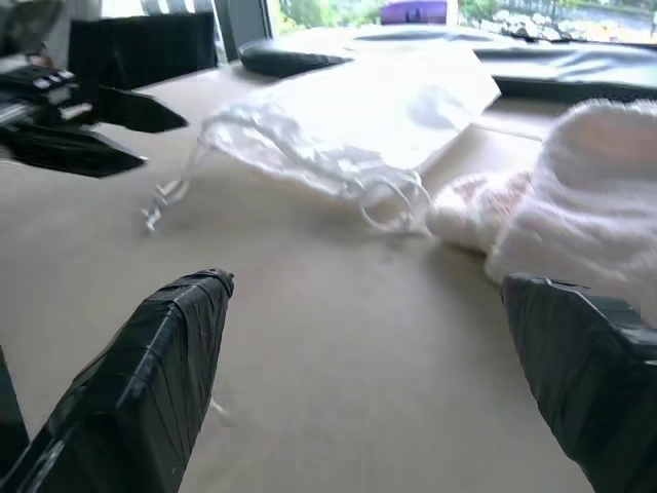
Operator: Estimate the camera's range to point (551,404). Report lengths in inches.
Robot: Maybe 3.1 inches.
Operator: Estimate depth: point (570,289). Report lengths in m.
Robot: I'd say 0.077 meters.
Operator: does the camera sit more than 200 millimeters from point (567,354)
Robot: No
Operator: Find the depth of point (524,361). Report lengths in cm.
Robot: The camera is 9.1 centimeters from point (524,361).
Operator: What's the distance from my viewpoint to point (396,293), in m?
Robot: It's about 0.203 meters away.
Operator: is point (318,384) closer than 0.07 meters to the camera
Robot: No
